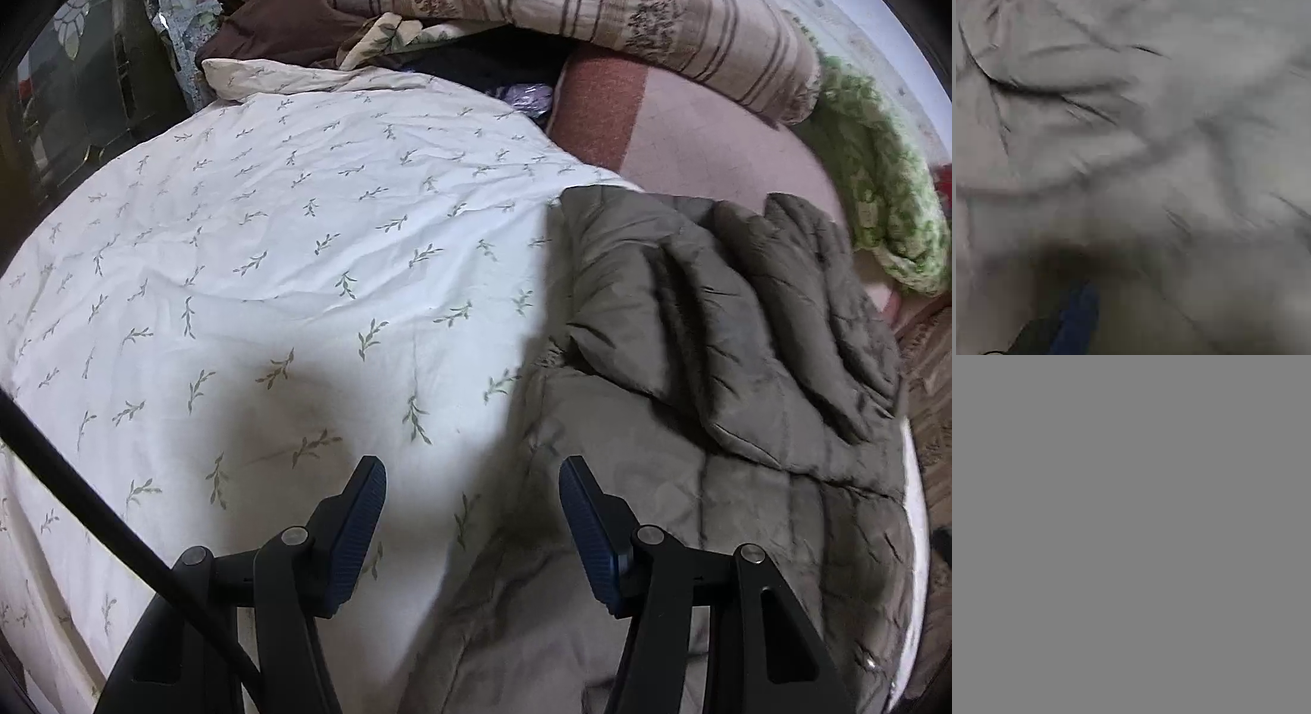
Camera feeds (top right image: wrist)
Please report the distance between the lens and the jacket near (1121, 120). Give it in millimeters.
Close to 259 millimeters.
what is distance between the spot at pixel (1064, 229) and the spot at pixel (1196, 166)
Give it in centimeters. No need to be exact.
~8 centimeters
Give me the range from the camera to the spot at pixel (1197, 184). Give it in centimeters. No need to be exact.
Roughly 22 centimeters.
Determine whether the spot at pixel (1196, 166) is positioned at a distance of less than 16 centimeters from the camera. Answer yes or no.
no
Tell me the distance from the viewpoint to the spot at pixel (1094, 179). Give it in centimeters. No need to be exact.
It's 24 centimeters away.
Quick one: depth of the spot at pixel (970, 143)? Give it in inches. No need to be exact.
Around 11 inches.
